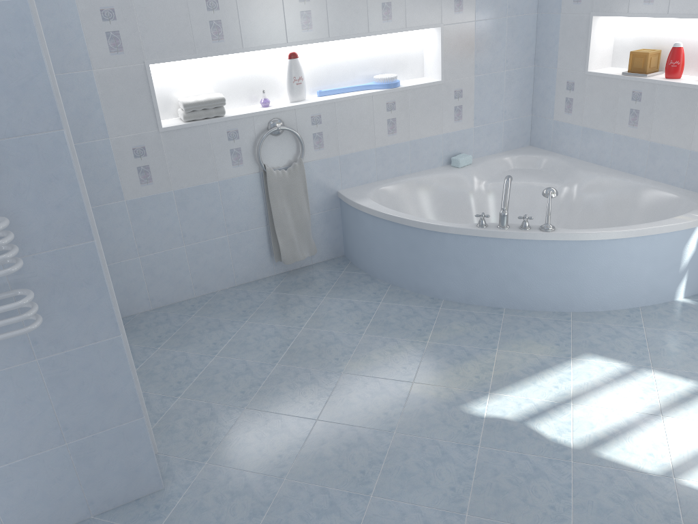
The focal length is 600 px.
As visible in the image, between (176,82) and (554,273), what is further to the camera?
(176,82)

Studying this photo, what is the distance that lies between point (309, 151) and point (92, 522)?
7.39 ft

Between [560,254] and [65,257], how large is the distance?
2244mm

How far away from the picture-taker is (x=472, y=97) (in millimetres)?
3980

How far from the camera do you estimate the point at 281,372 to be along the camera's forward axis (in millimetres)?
2838

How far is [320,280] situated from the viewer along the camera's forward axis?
3660 millimetres

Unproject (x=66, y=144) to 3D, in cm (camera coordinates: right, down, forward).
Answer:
(-78, -33, 168)

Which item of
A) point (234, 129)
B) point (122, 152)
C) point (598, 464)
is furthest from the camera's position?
point (234, 129)

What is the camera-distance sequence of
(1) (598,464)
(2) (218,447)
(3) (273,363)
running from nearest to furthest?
(1) (598,464)
(2) (218,447)
(3) (273,363)

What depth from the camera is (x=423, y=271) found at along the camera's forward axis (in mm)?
3337

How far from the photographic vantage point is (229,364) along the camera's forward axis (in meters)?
2.93

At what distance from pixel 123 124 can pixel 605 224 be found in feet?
9.15

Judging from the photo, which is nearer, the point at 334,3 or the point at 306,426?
the point at 306,426

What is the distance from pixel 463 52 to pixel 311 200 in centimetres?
135

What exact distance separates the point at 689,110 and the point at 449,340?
5.85 feet

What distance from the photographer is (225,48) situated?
10.4 feet

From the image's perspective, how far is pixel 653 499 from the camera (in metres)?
2.02

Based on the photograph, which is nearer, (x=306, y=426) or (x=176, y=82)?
(x=306, y=426)

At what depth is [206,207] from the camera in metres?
3.42

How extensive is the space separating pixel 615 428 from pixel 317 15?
8.29ft

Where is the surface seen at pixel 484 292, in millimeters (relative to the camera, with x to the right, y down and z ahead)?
(718, 161, 3210)

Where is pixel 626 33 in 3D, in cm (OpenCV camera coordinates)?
(167, -138, 364)

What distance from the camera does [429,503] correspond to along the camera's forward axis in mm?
2077
